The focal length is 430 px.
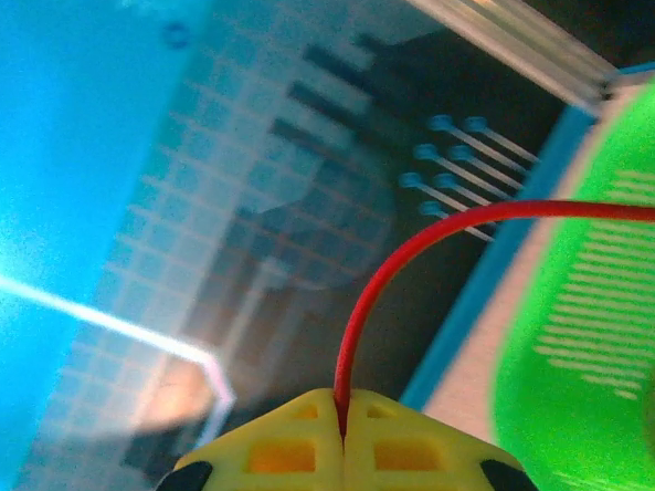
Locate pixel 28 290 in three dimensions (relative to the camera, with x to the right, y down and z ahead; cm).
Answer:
(-34.1, 5.1, 49.6)

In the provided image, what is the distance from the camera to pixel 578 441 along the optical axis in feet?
0.816

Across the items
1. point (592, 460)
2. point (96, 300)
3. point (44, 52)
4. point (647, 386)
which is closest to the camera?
point (592, 460)

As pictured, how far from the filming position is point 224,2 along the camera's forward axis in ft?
1.471

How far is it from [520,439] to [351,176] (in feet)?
1.099

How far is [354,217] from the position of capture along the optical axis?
1.686 ft

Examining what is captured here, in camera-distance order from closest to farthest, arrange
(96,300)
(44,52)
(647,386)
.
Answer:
(647,386) → (44,52) → (96,300)

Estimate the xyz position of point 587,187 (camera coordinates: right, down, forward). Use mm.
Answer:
(164, -37, 268)

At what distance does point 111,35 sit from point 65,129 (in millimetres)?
108

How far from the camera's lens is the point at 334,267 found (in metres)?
0.526

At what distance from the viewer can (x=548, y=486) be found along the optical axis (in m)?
0.211

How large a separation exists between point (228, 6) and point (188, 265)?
0.283 metres

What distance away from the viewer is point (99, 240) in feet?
1.609

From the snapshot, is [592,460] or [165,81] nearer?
[592,460]

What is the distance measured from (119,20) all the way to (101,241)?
0.233 meters

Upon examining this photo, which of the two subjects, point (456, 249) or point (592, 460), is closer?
point (592, 460)

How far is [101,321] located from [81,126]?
0.221 m

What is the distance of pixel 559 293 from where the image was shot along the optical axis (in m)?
0.264

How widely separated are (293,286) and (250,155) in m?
0.162

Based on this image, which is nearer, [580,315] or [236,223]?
[580,315]

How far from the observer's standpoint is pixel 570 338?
0.264 meters

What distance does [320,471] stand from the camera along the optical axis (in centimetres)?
6.1

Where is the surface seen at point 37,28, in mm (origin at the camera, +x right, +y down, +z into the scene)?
(-288, -216, 437)
